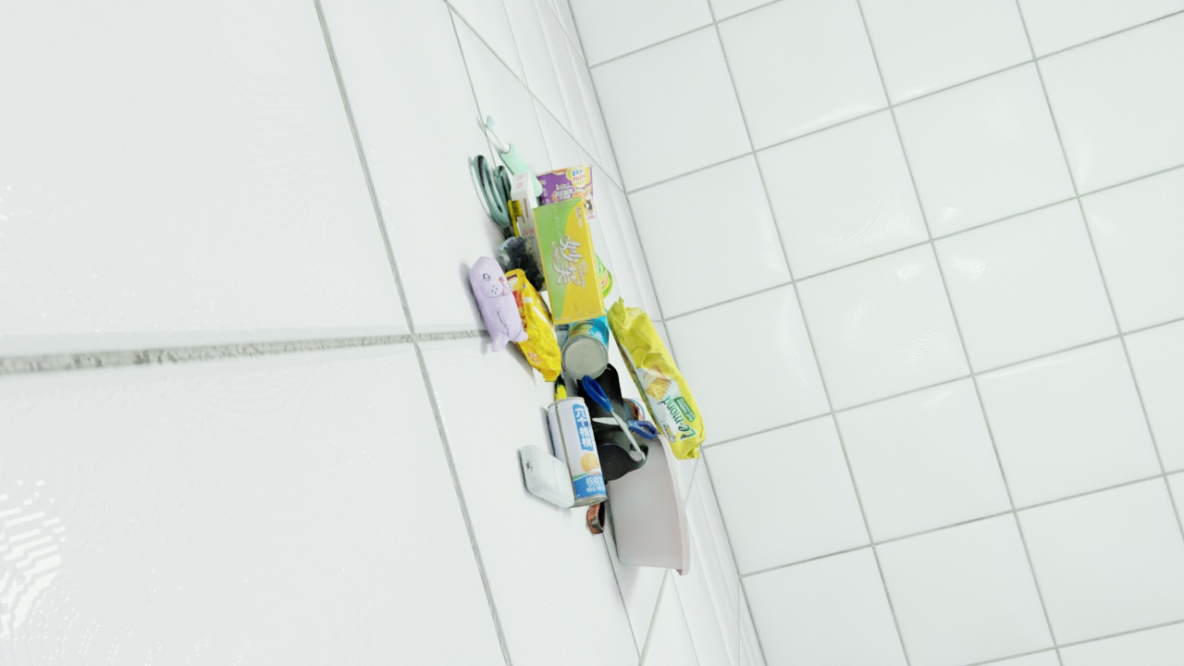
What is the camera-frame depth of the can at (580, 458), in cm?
108.8
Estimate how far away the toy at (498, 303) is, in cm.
95.2
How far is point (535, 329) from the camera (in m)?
1.06
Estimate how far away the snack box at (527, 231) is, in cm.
122.8
